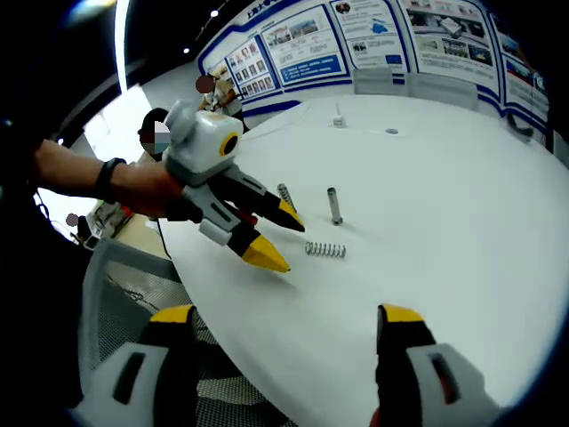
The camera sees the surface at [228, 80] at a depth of 116.5 in.
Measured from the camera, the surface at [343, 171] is 14.0 in away.
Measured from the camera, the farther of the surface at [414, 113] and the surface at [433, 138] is the surface at [414, 113].
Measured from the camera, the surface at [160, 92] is 111.7 in away.
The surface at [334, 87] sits 76.4 in from the camera.
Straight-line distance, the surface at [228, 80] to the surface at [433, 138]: 160.9 in.
